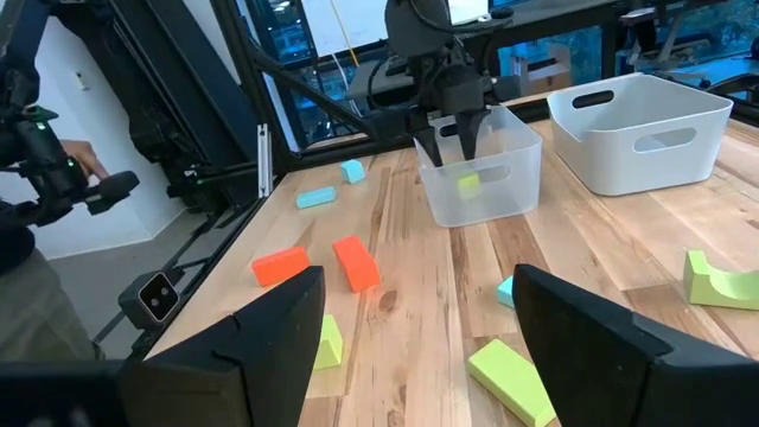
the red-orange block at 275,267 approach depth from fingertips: 0.294m.
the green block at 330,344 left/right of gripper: Left.
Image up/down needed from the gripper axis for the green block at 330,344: Down.
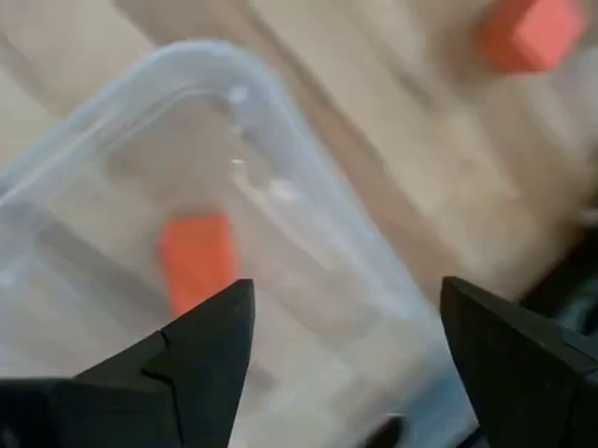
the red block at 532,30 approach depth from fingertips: 0.117m.
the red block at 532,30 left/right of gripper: Right.
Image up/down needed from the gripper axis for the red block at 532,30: Up.
